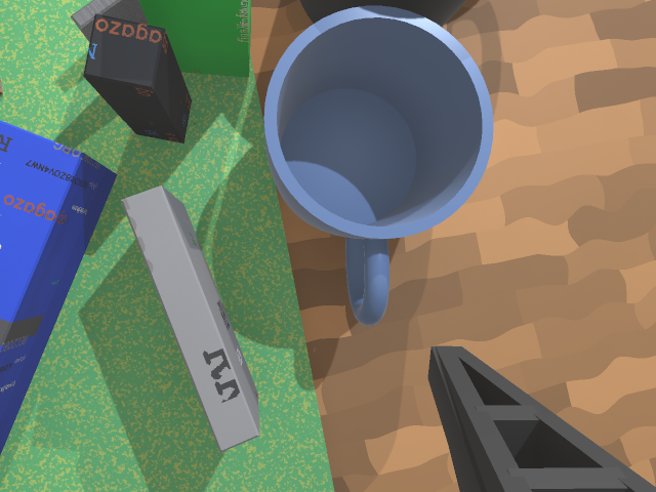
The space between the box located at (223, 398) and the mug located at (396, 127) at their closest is 4.0 cm.
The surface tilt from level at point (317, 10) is 87°.
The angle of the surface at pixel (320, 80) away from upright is 5°.
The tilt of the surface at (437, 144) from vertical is 4°.
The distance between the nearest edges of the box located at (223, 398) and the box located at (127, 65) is 3.0 cm.
